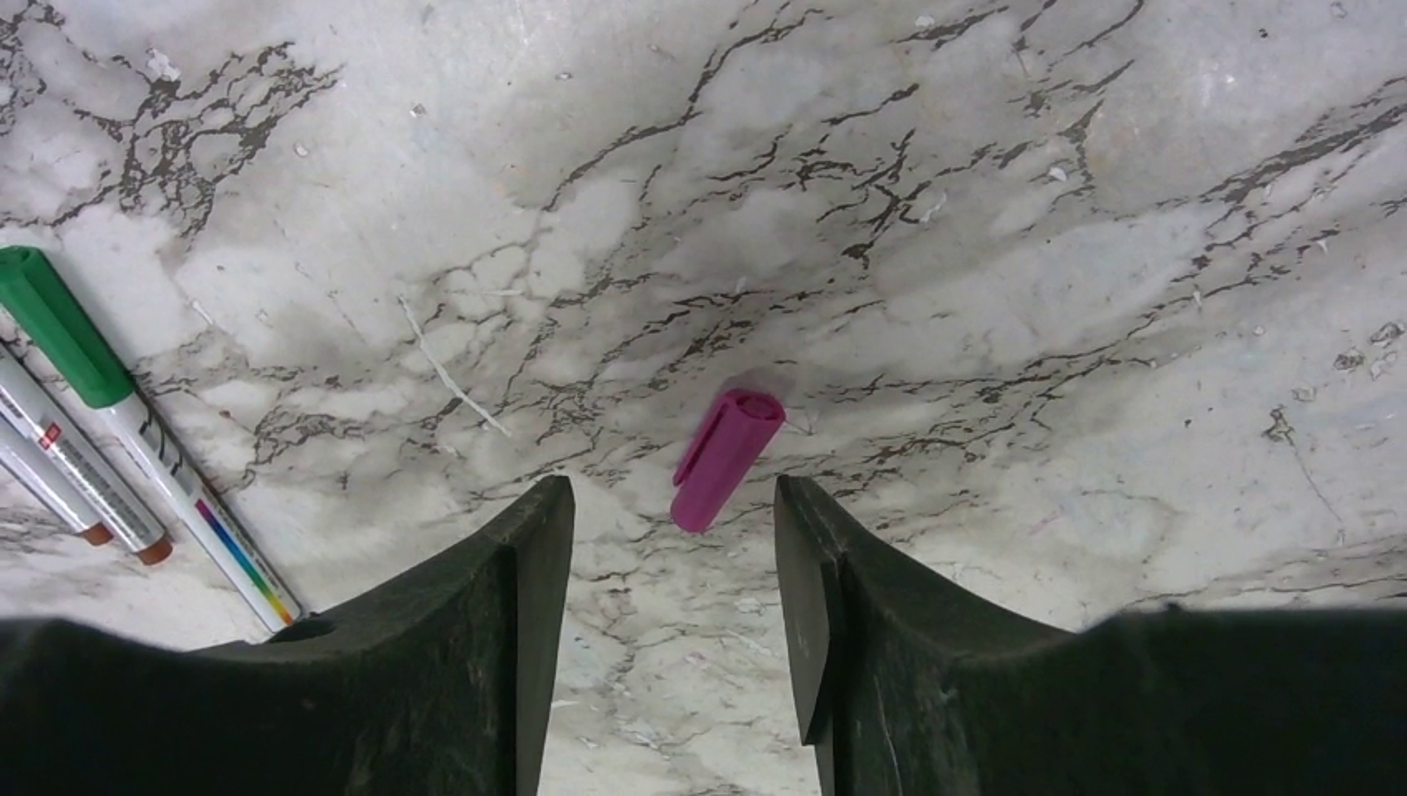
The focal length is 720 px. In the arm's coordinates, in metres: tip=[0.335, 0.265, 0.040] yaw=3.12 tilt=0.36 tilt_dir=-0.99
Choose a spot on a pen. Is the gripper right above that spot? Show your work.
Pen: pixel (37, 297)
Where the gripper would land: (696, 434)
Error right in the image ~ -0.162 m
Error up in the image ~ 0.025 m
Image right, in the arm's axes = (cos(yaw), sin(yaw)) = (cos(3.12), sin(3.12)) = (-1.000, 0.022)
Image up, in the arm's axes = (-sin(yaw), cos(yaw)) = (-0.022, -1.000)
Move = error right * image right + error up * image up = -0.162 * (-1.000, 0.022) + 0.025 * (-0.022, -1.000) = (0.161, -0.029) m
Goal = tip + move = (0.335, 0.265) + (0.161, -0.029) = (0.496, 0.236) m
Distance to move = sqrt(0.161**2 + (-0.029)**2) = 0.164 m
Lined up (within 0.02 m)? 0.164 >= 0.02, so no
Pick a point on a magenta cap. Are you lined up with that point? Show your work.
Magenta cap: pixel (745, 418)
Where the gripper would land: (696, 434)
Error right in the image ~ 0.012 m
Error up in the image ~ 0.009 m
Image right, in the arm's axes = (cos(yaw), sin(yaw)) = (cos(3.12), sin(3.12)) = (-1.000, 0.022)
Image up, in the arm's axes = (-sin(yaw), cos(yaw)) = (-0.022, -1.000)
Move = error right * image right + error up * image up = 0.012 * (-1.000, 0.022) + 0.009 * (-0.022, -1.000) = (-0.012, -0.009) m
Goal = tip + move = (0.335, 0.265) + (-0.012, -0.009) = (0.323, 0.256) m
Distance to move = sqrt((-0.012)**2 + (-0.009)**2) = 0.015 m
Lined up (within 0.02 m)? 0.015 < 0.02, so yes
